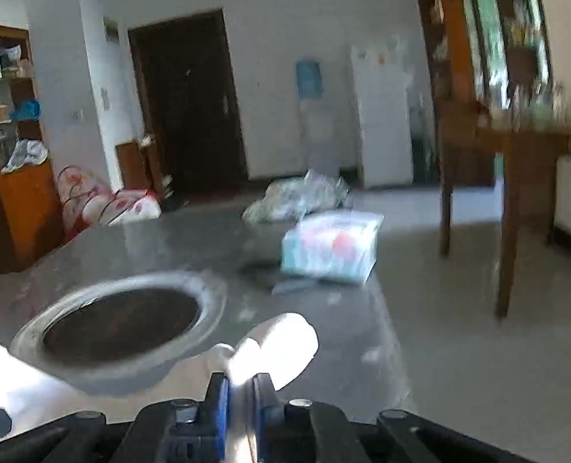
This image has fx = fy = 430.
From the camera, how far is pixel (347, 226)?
About 0.587 m.

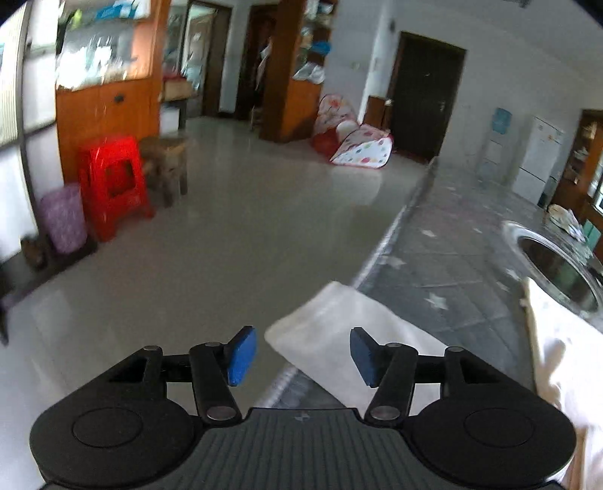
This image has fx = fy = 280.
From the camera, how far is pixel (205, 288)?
About 1.152 m.

